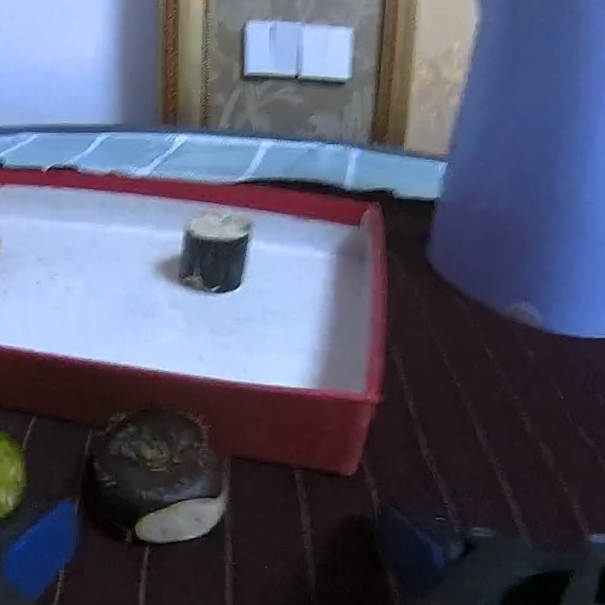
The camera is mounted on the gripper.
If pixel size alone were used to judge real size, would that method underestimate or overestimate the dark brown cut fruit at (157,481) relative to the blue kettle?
Overestimate

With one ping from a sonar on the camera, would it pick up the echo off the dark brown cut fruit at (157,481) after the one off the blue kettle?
No

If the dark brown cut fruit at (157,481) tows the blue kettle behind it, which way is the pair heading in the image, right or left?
Left

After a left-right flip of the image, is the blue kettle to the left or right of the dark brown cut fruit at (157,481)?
Left

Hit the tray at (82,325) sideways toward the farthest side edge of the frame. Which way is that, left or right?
Right

